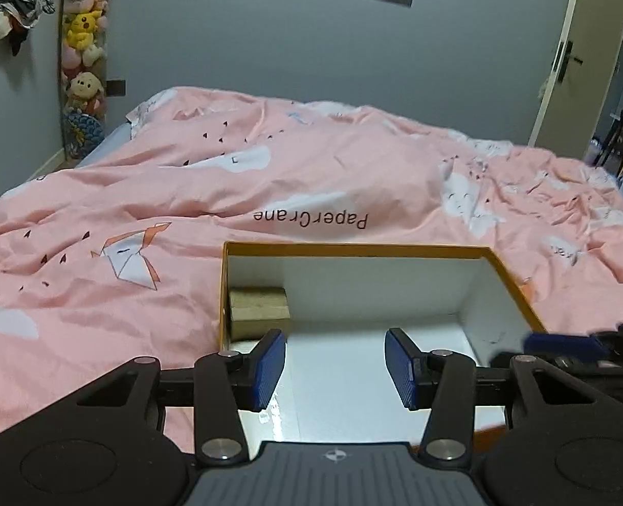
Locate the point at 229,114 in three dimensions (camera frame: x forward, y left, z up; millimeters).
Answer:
(805, 186, 309)

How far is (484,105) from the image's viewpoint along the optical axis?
200.2 cm

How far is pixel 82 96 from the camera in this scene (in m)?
1.59

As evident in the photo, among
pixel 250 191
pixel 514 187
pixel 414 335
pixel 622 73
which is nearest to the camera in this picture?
pixel 414 335

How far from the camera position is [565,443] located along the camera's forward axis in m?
0.05

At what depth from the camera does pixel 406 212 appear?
1.932 ft

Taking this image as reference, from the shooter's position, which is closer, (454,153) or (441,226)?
(441,226)

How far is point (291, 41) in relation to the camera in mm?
1771

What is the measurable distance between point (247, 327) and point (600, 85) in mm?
2600

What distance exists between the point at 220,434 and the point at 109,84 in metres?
2.26

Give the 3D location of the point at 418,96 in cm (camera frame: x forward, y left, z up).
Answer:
(197.5, -59.6, 88.9)

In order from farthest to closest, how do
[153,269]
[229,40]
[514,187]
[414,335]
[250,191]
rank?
1. [229,40]
2. [514,187]
3. [250,191]
4. [414,335]
5. [153,269]

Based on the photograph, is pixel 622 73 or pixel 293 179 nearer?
pixel 293 179

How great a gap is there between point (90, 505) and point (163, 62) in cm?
214.7

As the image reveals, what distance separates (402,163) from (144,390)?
2.025 feet

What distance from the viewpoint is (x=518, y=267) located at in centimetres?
52.2

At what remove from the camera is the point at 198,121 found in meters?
0.75

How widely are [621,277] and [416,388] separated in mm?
706

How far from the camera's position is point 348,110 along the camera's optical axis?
1057mm

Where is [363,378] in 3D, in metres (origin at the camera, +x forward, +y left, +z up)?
(0.387, -0.054, -0.134)

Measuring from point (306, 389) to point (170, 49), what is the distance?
6.420 ft

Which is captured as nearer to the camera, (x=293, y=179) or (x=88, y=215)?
(x=88, y=215)

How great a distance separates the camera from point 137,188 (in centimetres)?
50.5
